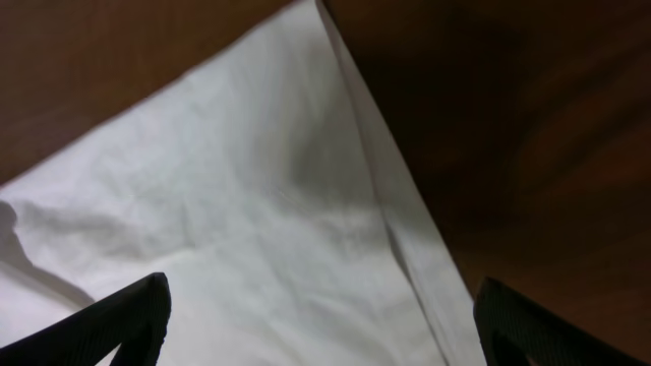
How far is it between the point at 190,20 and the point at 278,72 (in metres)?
0.065

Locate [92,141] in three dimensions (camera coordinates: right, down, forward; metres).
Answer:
(-0.140, -0.024, 0.198)

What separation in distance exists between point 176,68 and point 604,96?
0.693 feet

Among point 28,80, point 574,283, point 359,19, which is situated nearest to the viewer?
point 574,283

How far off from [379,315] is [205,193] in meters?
0.110

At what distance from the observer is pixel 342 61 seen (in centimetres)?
16.8

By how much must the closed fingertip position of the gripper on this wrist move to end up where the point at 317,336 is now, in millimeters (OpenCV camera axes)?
(-2, 40, 64)

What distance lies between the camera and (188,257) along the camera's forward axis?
0.182 metres

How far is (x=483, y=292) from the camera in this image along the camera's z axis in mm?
93

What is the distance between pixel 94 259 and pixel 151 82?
108 millimetres

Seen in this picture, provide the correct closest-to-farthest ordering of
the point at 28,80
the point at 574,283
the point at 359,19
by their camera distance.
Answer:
the point at 574,283, the point at 359,19, the point at 28,80

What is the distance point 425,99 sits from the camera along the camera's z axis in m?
0.156

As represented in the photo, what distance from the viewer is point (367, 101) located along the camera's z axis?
0.164 meters

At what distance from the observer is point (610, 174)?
5.36 inches

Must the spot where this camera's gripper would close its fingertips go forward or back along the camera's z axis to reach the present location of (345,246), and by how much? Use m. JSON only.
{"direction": "forward", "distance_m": 0.067}

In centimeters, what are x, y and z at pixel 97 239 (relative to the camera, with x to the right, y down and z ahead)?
(-13.2, 3.4, 19.1)

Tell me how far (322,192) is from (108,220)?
12.8 cm

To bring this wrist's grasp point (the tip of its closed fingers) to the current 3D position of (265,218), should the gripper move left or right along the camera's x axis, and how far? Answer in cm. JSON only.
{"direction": "left", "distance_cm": 3.0}

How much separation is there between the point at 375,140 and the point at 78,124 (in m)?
0.182

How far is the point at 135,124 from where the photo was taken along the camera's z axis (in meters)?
0.192

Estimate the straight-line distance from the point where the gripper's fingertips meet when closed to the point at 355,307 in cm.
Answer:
6.8

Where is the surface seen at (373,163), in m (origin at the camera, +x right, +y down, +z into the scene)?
(0.025, -0.009, 0.162)

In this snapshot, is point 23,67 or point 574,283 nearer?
point 574,283

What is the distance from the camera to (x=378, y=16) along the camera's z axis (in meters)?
0.163

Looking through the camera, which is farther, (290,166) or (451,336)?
(290,166)

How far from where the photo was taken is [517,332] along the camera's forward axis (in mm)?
77

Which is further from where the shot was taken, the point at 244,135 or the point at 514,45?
the point at 244,135
